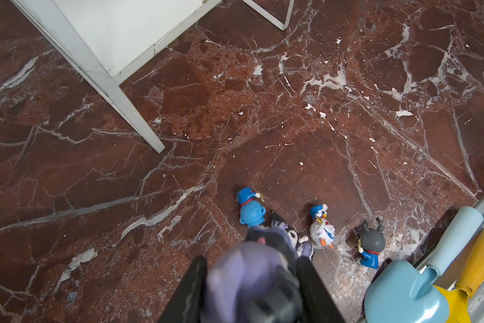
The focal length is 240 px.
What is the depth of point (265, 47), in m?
0.42
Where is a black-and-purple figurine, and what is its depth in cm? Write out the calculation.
Location: (372, 240)
Edge pixels: (357, 243), (385, 243)
Span in the image = 385 - 357 = 28 px
Actual span ≈ 3.3 cm
Distance = focal length × actual span / span in the image = 240 × 3.3 / 28 = 28.3 cm
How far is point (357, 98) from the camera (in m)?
0.40
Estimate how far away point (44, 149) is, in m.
0.34
